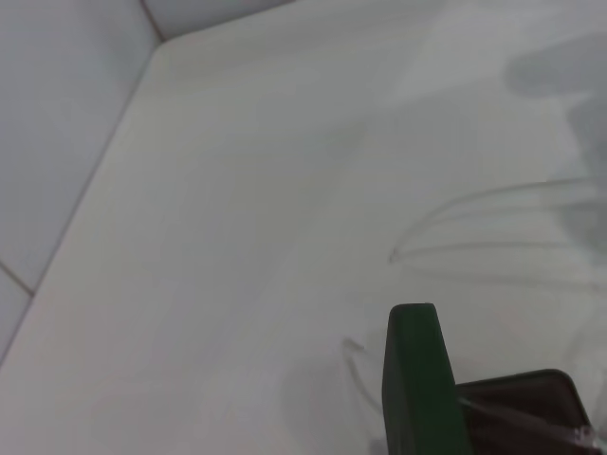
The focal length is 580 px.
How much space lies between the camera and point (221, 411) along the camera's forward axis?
0.351 metres

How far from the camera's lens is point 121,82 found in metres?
0.649

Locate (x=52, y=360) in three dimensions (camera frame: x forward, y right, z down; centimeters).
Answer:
(43.1, -18.1, 9.7)

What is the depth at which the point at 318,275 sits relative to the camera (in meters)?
0.396

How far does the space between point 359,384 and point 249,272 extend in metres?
0.126

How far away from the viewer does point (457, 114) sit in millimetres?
456

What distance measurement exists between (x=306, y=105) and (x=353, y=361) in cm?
27.8

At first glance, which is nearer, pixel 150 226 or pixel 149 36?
pixel 150 226

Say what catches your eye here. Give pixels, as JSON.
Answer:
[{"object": "glasses", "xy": [491, 245]}, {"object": "lid", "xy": [415, 379]}]

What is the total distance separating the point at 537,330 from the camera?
31.3 cm

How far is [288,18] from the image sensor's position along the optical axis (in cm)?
67.7

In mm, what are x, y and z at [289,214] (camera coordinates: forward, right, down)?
(446, -6, -12)

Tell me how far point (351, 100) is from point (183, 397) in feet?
0.970

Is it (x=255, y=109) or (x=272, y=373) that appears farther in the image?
(x=255, y=109)

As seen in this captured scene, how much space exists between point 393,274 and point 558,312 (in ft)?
0.327

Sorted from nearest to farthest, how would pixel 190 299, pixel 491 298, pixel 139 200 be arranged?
pixel 491 298 < pixel 190 299 < pixel 139 200

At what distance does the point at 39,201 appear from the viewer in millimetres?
496

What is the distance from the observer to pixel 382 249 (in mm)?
391
